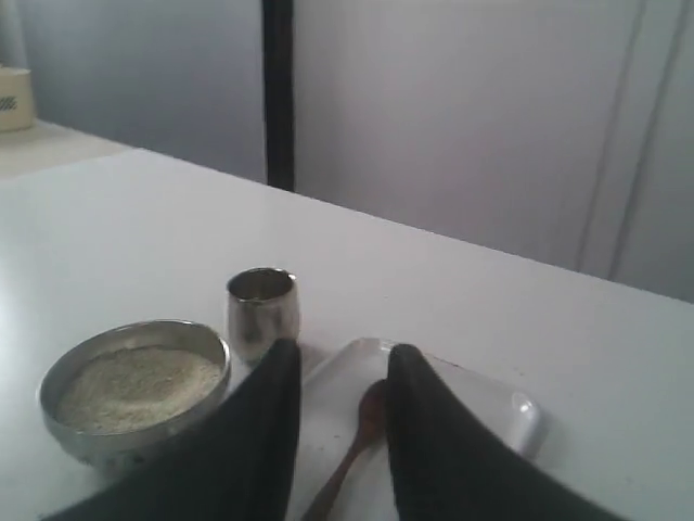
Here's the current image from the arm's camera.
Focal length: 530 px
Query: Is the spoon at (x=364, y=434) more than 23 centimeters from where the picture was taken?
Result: yes
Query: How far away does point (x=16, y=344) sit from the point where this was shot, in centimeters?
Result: 61.4 centimeters
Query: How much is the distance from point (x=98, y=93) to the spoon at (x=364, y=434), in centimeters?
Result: 144.2 centimeters
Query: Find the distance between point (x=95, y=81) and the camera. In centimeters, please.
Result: 154.3 centimeters
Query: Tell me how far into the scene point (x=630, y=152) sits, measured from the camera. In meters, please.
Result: 0.956 meters
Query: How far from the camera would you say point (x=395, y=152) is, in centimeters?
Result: 123.3 centimeters
